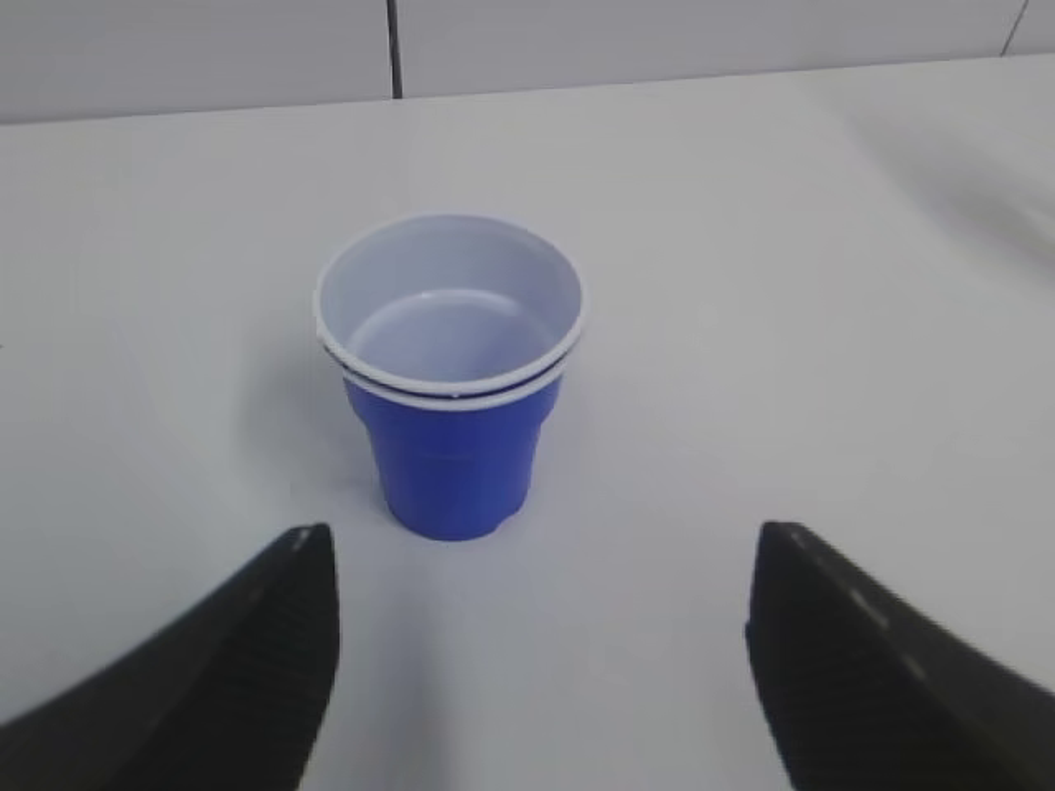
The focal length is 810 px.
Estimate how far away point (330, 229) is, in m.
0.372
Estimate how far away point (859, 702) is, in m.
0.083
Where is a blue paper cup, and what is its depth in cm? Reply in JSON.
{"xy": [452, 313], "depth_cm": 25.5}
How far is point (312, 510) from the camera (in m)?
0.267
